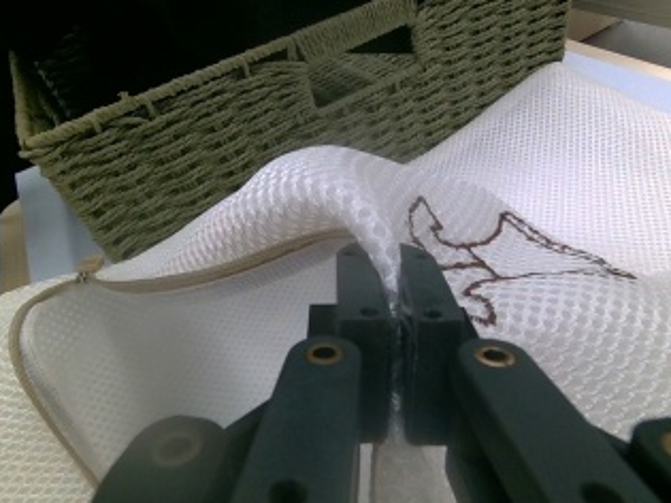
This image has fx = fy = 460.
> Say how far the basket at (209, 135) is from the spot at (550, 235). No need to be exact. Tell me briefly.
Roughly 20 cm.
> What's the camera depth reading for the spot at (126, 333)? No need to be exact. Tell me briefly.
19 cm.
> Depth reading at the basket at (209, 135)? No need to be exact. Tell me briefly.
Depth: 26 cm.
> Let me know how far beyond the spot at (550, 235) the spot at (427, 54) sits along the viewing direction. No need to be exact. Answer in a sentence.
The spot at (427, 54) is farther by 4 cm.
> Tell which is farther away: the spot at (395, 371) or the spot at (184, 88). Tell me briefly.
The spot at (184, 88), I'd say.
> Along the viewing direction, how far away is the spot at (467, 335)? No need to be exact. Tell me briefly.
About 8 cm from the camera.
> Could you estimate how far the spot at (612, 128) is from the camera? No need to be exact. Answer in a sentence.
The camera is 31 cm from the spot at (612, 128).
